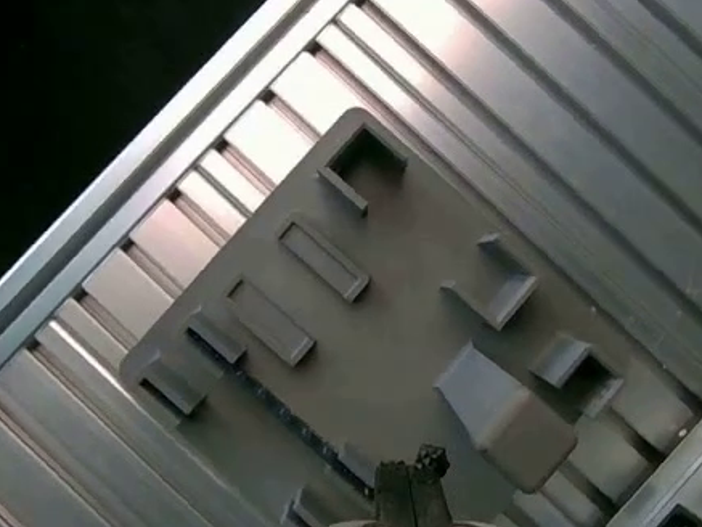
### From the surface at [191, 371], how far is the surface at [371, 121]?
Roughly 17.3 cm in a straight line.

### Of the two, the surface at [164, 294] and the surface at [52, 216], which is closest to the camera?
The surface at [164, 294], it seems.

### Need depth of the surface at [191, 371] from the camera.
Somewhere near 36.6 cm.

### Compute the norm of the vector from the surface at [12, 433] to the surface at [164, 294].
Looks like 11.8 cm.

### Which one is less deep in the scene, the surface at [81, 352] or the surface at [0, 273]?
The surface at [81, 352] is closest.

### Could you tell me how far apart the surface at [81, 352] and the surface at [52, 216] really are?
It's about 90.7 cm.

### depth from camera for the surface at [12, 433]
The camera is 37.4 cm from the surface at [12, 433].

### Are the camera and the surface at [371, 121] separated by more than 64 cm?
No.

